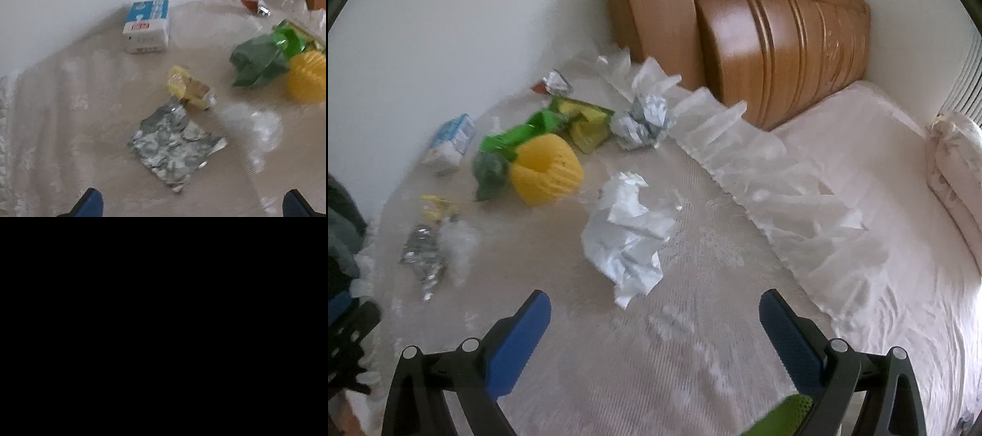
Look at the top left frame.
Which of the blue-and-white carton near x=147, y=26 and the green wrapper near x=257, y=60 is the camera farther from?

the blue-and-white carton

is the flat silver foil wrapper near x=176, y=143 thinner than 10 centimetres across

yep

How far is the flat silver foil wrapper near x=176, y=143 from where the picture was taken? A rough figure will do.

24 centimetres

